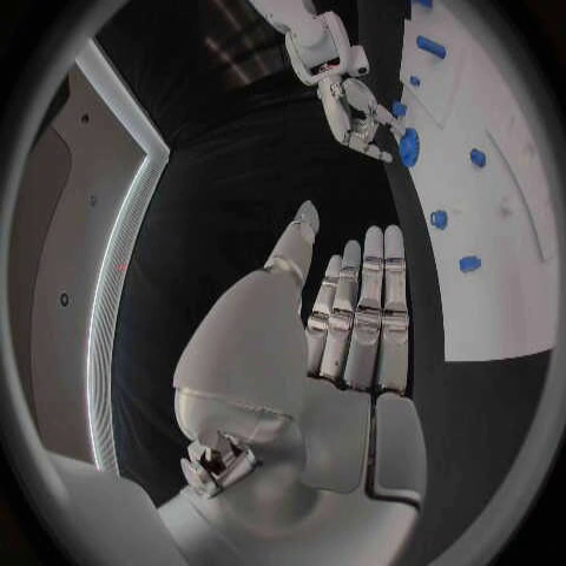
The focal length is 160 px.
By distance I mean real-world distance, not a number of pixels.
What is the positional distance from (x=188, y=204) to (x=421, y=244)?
46.40 inches

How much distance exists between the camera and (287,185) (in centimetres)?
75.3

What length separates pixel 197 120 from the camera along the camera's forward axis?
1.061 metres

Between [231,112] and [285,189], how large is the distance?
98.9 centimetres

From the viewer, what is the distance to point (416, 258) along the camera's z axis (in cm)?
25.4

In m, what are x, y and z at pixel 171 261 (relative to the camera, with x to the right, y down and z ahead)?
(-0.670, -0.100, 0.806)

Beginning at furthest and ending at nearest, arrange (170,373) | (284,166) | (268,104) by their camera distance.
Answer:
(268,104), (284,166), (170,373)

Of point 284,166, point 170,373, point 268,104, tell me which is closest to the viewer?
point 170,373

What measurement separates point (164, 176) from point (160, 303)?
1095 mm

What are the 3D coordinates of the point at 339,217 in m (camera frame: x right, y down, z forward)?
(0.225, -0.221, 0.646)

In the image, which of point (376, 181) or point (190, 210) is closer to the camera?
point (376, 181)

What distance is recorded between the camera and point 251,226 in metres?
0.727

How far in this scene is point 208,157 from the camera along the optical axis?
101.5cm

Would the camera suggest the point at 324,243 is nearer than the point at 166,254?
Yes

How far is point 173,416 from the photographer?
0.542 m

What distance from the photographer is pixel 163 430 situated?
52.0 centimetres

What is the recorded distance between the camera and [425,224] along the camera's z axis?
0.216 m

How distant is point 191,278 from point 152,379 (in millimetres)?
488

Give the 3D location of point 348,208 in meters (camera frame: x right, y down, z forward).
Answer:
(0.272, -0.260, 0.649)

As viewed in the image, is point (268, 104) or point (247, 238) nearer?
point (247, 238)

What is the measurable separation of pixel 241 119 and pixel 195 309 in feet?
4.186

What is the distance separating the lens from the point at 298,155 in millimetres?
804

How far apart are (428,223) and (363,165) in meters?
0.664
